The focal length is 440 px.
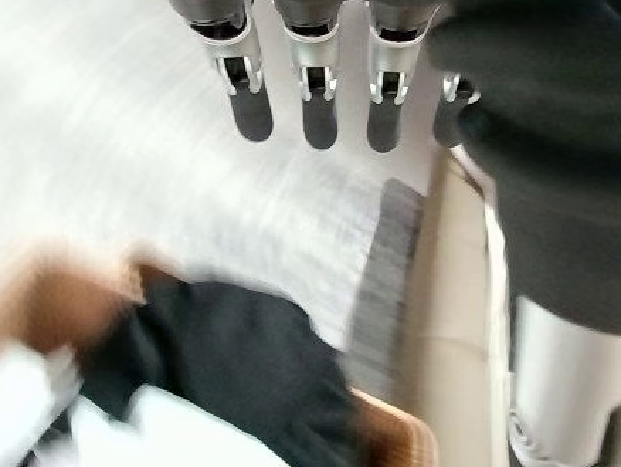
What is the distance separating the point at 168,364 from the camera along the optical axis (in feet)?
1.18

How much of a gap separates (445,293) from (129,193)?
0.53 meters

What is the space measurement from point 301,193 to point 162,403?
26.00 inches

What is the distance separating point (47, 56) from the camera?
0.86 meters

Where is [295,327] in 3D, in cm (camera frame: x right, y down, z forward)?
(-1.2, 8.4, 40.4)

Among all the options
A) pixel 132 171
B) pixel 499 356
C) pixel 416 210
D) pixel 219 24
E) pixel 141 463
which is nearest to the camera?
pixel 219 24

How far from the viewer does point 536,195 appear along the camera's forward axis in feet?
0.20

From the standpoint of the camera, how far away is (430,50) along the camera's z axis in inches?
2.62

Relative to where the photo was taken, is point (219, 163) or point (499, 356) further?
point (219, 163)

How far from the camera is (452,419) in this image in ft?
1.61

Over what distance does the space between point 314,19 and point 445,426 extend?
47.4cm

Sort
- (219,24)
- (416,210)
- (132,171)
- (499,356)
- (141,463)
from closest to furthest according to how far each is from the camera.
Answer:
(219,24) < (141,463) < (499,356) < (132,171) < (416,210)

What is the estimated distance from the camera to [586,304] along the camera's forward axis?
0.216 feet

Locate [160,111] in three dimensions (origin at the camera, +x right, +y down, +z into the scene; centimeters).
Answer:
(-29.2, -24.2, 91.0)

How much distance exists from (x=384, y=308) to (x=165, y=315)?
1.869ft

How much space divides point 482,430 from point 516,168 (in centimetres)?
49.9

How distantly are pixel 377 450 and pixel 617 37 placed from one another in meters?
0.47

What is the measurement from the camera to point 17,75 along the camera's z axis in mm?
800

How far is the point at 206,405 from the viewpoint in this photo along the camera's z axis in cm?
35.2

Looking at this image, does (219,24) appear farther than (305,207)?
No

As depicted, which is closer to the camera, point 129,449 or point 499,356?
point 129,449

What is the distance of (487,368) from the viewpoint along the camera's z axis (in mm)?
543

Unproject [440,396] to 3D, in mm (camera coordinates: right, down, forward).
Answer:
(155, 194, 520)
